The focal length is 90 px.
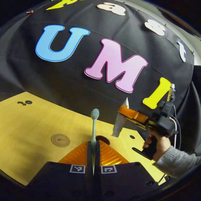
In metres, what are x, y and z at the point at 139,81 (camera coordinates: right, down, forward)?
(0.277, -0.153, 0.575)

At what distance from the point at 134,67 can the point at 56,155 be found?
0.687 m

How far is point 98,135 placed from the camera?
0.375 m

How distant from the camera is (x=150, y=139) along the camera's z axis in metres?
0.183

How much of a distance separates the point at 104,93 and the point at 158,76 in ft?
1.477

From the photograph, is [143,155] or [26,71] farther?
[26,71]

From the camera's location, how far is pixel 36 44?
1.179 feet

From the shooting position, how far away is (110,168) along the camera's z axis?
5.9cm

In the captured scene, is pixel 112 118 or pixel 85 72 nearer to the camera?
pixel 85 72

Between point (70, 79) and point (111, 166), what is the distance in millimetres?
569

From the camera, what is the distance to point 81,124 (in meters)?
0.575

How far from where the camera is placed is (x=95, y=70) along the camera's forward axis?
20.34 inches

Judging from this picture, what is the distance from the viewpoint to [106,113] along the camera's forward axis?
692 mm

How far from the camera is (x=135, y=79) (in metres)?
0.568

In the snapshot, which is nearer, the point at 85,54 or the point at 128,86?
the point at 85,54

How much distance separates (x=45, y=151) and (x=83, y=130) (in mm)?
284

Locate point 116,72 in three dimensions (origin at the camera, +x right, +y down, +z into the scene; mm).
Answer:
(105, -199, 535)
